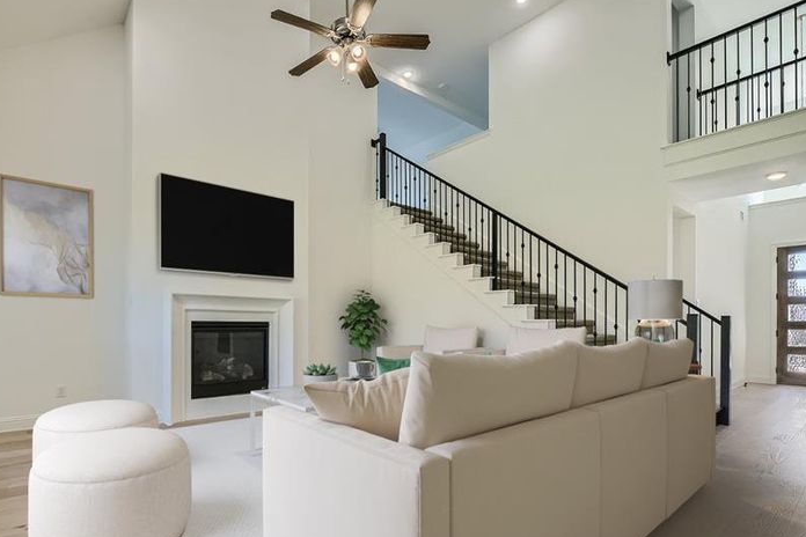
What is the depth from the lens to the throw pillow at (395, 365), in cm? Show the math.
Edge pixels: (376, 366), (410, 360)
Physical size parallel to the image plane: about 29.4 cm
Size in the image = sqrt((410 - 376)^2 + (366 - 360)^2) = 35 px
Focal length: about 440 px
Distance from the camera = focal length * physical size / size in the image = 440 * 29.4 / 35 = 369.6 cm
